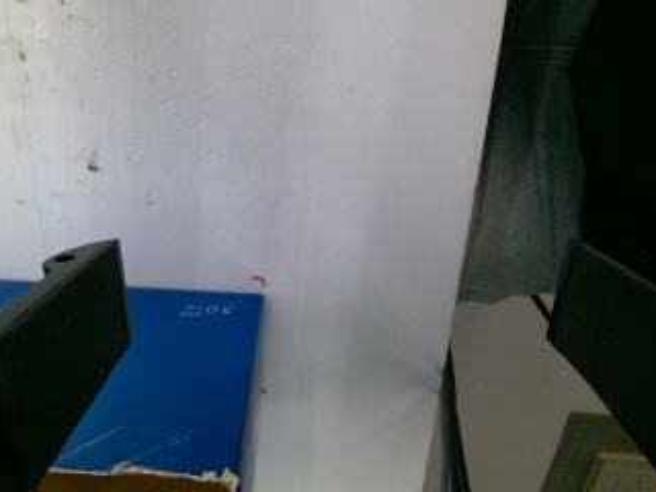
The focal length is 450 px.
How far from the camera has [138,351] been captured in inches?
9.54

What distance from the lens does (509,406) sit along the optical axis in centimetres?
125.2

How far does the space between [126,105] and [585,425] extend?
1.447m

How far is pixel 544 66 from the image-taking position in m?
0.375

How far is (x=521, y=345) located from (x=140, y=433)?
1156 millimetres

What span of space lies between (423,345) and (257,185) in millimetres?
175

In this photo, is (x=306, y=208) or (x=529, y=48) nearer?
(x=306, y=208)

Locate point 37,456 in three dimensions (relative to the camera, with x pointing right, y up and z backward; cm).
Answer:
(-4.4, -3.2, -6.5)

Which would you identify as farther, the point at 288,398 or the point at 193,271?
the point at 288,398

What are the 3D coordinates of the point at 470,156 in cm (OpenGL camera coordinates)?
(9.4, 5.9, -30.2)

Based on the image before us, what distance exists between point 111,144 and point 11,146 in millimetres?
66

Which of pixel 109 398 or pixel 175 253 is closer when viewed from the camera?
pixel 109 398

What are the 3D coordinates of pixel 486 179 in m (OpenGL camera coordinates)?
(0.137, 0.058, -0.396)

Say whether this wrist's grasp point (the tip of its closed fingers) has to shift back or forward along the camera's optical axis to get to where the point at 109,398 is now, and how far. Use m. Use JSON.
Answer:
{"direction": "forward", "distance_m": 0.090}

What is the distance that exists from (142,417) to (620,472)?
5.280 ft

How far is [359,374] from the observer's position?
352mm

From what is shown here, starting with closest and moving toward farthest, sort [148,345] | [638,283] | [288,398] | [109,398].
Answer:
[638,283] → [109,398] → [148,345] → [288,398]

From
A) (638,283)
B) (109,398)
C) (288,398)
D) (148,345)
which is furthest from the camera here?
(288,398)

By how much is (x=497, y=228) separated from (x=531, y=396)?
1.025m

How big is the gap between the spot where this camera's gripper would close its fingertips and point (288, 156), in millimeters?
193

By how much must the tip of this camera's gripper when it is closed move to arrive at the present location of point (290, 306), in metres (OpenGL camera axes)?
(-0.031, -0.037, -0.214)

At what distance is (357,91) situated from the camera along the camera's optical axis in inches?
11.14

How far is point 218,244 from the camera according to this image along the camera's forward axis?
1.013 ft

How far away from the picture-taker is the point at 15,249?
29.8cm

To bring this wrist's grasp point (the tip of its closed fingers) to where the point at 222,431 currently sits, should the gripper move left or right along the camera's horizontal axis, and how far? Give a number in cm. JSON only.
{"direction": "left", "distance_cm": 4.9}

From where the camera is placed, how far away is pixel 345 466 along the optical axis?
381mm

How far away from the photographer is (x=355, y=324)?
337mm
